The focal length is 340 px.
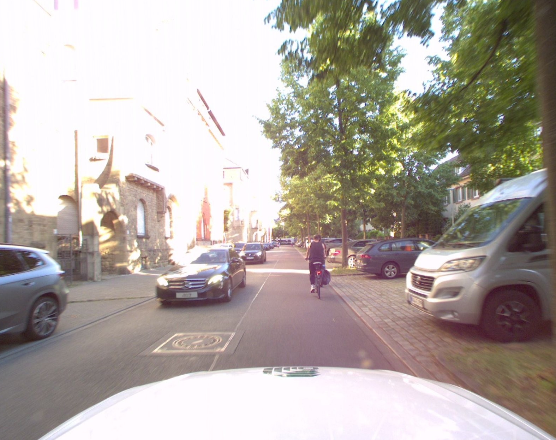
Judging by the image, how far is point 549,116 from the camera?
289cm

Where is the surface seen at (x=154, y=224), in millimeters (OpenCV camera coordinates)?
(-7397, 322, 20855)

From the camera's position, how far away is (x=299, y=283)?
12.3 m

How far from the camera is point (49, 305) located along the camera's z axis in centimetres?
598

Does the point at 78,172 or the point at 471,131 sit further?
the point at 78,172

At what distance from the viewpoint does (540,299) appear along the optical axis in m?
4.50

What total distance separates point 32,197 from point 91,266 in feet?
13.2

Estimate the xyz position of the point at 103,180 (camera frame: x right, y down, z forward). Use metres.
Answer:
(-8.63, -1.92, 17.36)

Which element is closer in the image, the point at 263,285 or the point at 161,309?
the point at 161,309

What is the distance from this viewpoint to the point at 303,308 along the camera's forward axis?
7.69 meters

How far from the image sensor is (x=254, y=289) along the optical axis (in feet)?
35.6

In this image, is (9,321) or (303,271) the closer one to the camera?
(9,321)

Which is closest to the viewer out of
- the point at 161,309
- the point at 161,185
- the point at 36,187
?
the point at 161,309

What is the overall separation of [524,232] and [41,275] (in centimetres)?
850

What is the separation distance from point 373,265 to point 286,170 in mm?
5902

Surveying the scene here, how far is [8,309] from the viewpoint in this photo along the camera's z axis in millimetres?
5124

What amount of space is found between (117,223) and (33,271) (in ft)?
38.6

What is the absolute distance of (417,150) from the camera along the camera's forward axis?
484cm

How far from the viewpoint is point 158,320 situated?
695cm

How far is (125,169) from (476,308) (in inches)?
654

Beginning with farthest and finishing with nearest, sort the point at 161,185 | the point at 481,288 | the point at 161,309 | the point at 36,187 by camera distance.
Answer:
the point at 161,185
the point at 36,187
the point at 161,309
the point at 481,288

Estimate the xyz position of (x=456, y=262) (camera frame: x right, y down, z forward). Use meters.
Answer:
(2.66, 0.62, 4.99)

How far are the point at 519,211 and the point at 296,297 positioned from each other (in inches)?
217
